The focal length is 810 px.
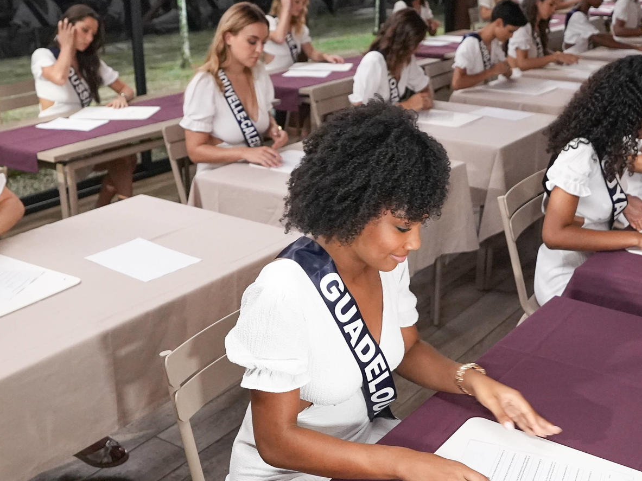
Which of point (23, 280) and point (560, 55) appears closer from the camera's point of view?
point (23, 280)

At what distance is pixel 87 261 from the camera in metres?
2.40

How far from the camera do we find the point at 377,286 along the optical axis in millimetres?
1703

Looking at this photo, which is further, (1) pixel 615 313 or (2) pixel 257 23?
(2) pixel 257 23

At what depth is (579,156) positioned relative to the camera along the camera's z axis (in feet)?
8.14

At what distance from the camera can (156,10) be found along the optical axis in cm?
605

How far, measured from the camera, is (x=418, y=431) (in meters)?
1.50

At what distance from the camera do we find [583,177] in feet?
8.09

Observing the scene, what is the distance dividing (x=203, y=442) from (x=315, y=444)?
1.56 m

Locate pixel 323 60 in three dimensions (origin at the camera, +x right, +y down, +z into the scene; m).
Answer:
(0.02, -1.34, 6.02)

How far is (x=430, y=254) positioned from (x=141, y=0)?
326cm

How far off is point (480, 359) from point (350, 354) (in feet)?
1.19

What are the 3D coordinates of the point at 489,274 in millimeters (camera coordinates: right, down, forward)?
(877, 176, 4196)

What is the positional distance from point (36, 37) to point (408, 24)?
278cm

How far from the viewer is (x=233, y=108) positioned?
364cm

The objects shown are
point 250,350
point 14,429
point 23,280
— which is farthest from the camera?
point 23,280

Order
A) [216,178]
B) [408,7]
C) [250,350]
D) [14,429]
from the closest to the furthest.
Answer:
[250,350] → [14,429] → [216,178] → [408,7]

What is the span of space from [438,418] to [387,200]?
0.43 meters

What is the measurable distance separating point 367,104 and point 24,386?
986 mm

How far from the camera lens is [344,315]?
5.05 ft

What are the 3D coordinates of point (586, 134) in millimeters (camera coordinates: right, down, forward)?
(841, -337, 2550)

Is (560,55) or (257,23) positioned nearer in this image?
(257,23)

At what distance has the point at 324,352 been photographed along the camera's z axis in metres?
1.55
